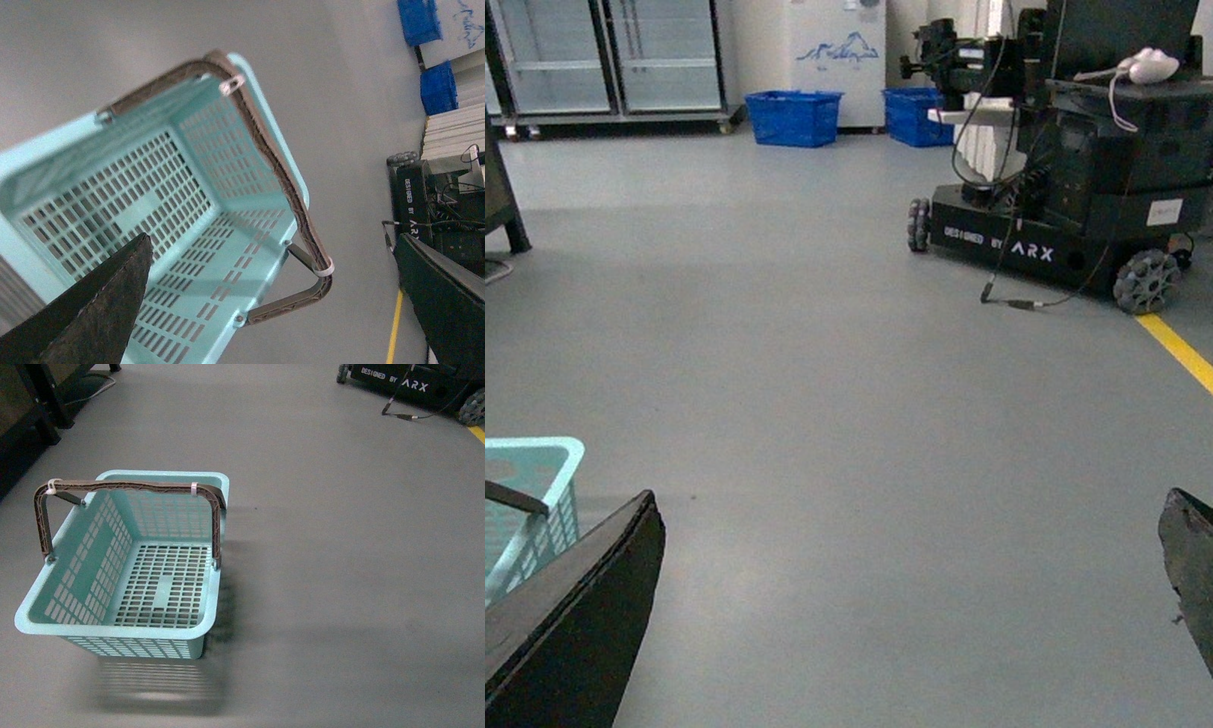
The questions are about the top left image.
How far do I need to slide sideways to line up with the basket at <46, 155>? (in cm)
left by 16.8

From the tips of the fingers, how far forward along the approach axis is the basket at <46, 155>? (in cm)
14.4

